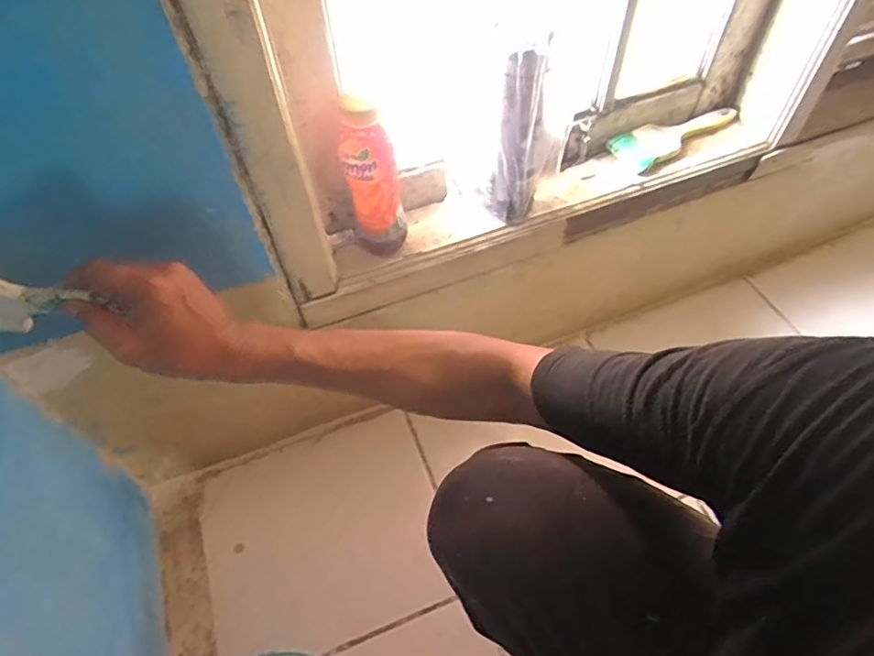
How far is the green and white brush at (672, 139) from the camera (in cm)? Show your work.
Edges: (616, 159), (737, 111)
Real size parallel to the image plane: about 17.6 cm
Size in the image = sqrt((737 - 616)^2 + (159 - 111)^2) = 130 px
Focal length: about 550 px
Distance = focal length * real size / size in the image = 550 * 17.6 / 130 = 74.5 cm
